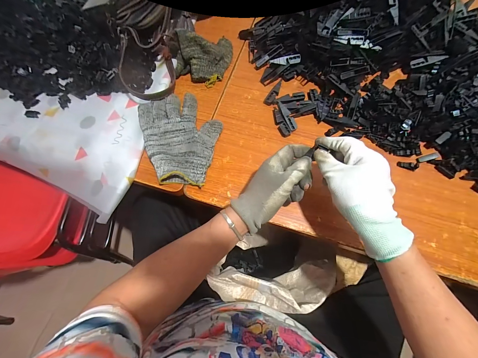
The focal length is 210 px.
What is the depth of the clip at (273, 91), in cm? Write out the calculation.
Endpoints: (280, 79), (267, 105)
Physical size ≈ 6.1 cm
Size in pixels = √((280 - 267)² + (105 - 79)²) = 29 px
Distance = focal length · physical size / size in pixels = 210 · 6.1 / 29 = 44.2 cm
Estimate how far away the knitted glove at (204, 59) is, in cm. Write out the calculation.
Endpoints: (177, 56), (232, 56)
Physical size ≈ 11.8 cm
Size in pixels = 232 - 177 = 55 px
Distance = focal length · physical size / size in pixels = 210 · 11.8 / 55 = 45.1 cm
